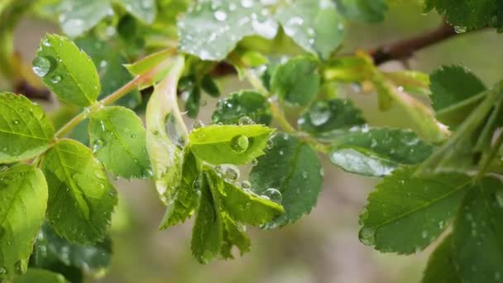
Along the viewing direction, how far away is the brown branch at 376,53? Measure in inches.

Roughly 7.0 in.

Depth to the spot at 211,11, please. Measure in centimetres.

About 15.2 cm from the camera.

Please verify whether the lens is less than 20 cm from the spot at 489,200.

yes

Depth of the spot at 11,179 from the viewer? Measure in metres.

That's 0.127 m.

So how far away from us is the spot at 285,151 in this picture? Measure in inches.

The depth is 5.6 in.

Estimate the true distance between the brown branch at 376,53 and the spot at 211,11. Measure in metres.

It comes to 0.042 m.

